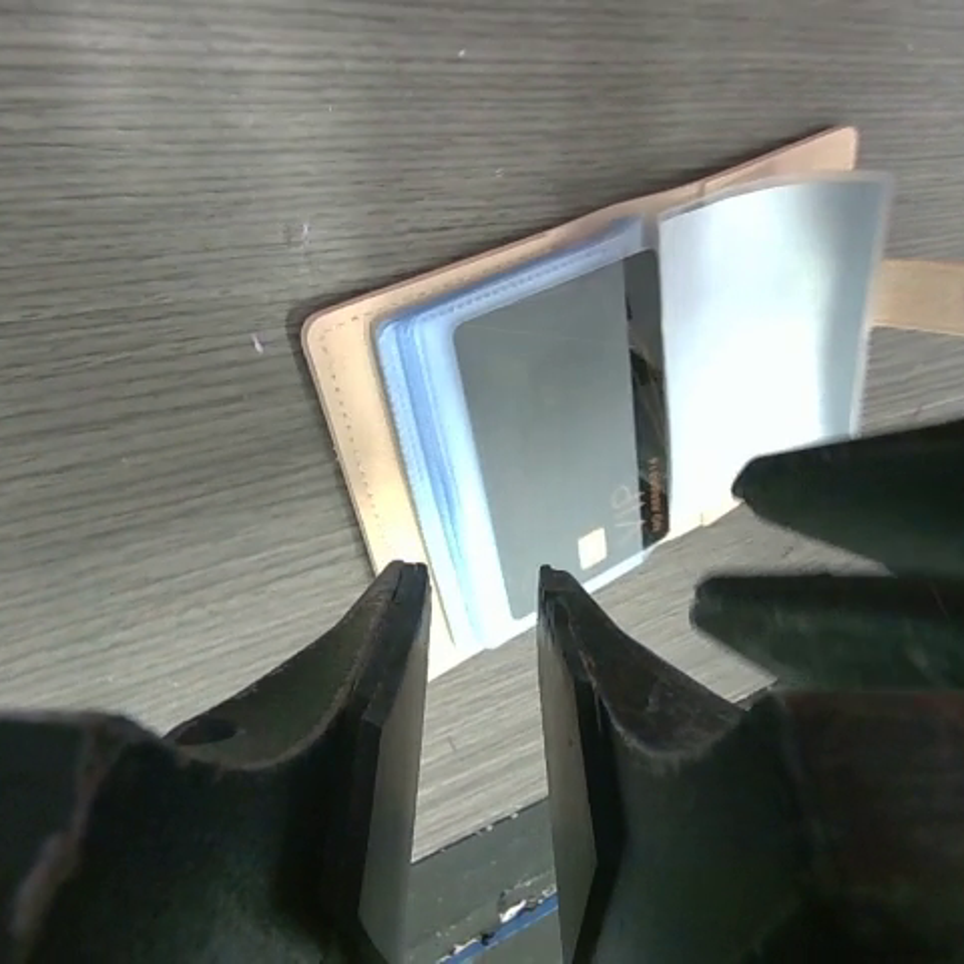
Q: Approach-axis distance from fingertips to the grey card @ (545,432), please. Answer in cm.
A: 5.1 cm
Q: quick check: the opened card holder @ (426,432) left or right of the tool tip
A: Left
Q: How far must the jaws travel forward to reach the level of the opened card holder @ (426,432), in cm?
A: 3.8 cm
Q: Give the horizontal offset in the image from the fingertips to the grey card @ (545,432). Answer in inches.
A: 0.6 in right
